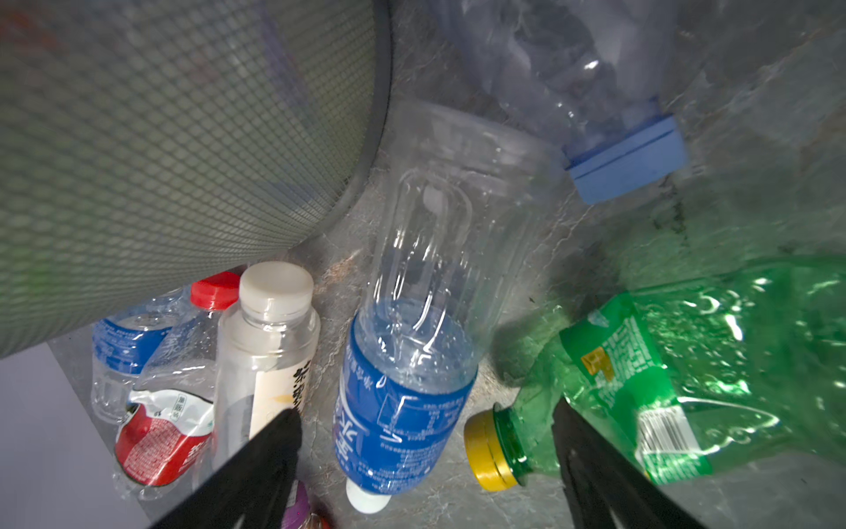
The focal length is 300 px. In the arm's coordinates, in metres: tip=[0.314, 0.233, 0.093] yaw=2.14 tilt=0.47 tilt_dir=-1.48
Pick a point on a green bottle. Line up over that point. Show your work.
Green bottle: pixel (703, 370)
Going straight down, the gripper lands at: (456, 365)
Gap right in the picture ≈ 0.084 m
Gap up in the picture ≈ 0.011 m
Picture right, in the arm's axes = (cos(yaw), sin(yaw)) = (cos(2.14), sin(2.14)) = (-0.539, 0.842)
Picture up, in the arm's axes = (-sin(yaw), cos(yaw)) = (-0.842, -0.539)
Move = gap right × picture right + gap up × picture up = 0.084 × (-0.539, 0.842) + 0.011 × (-0.842, -0.539) = (-0.055, 0.065) m
Target = tip + move = (0.314, 0.233) + (-0.055, 0.065) = (0.259, 0.298) m
Distance to move = √((-0.055)² + 0.065²) = 0.085 m
Lined up to begin with (within 0.02 m)? 0.085 ≥ 0.02, so no
